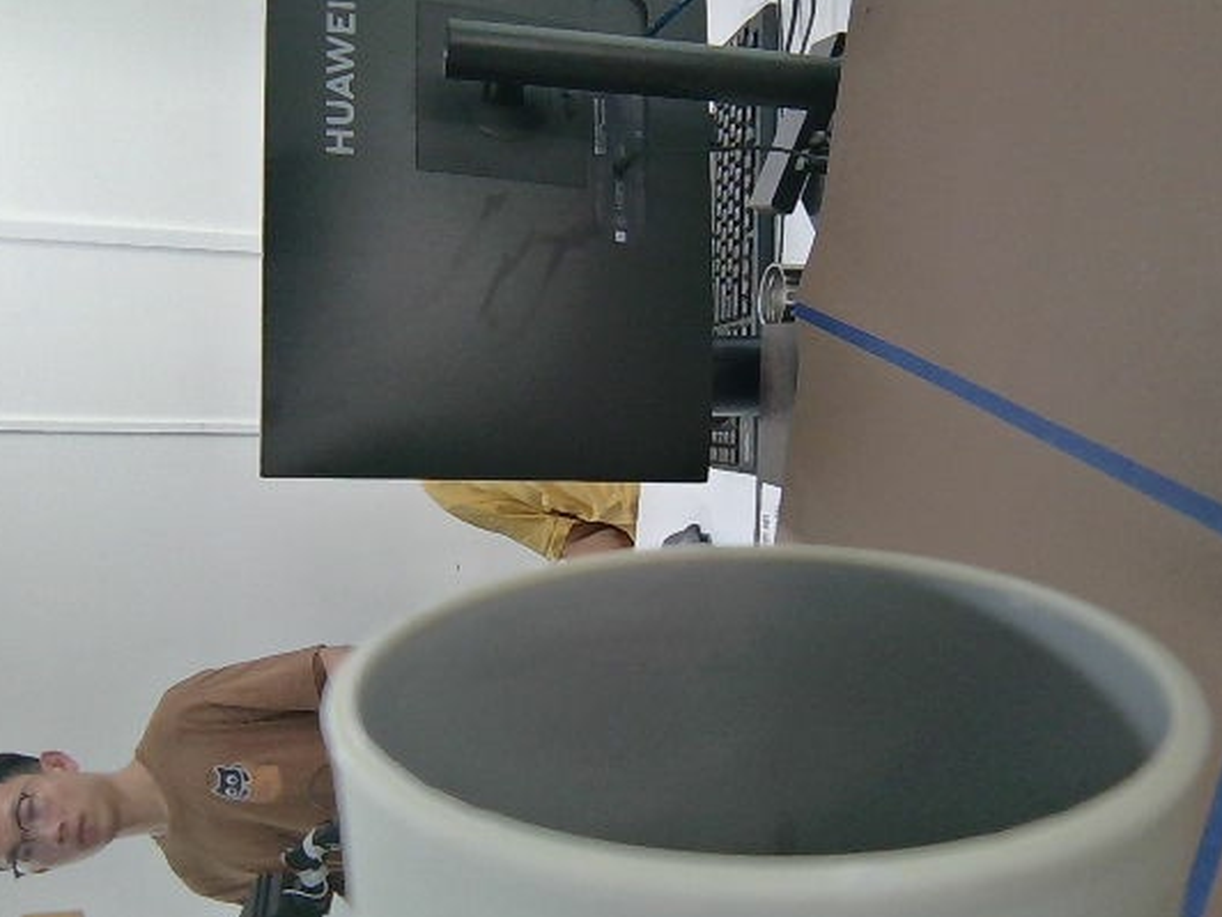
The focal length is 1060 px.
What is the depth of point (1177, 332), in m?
0.389
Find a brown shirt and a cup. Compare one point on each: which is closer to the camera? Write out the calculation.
Brown shirt: pixel (235, 754), depth ≈ 193.5 cm
Cup: pixel (791, 791), depth ≈ 14.6 cm
Compare the depths: 14.6 < 193.5
Closer: cup
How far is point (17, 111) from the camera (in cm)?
220.0
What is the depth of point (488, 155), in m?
0.740
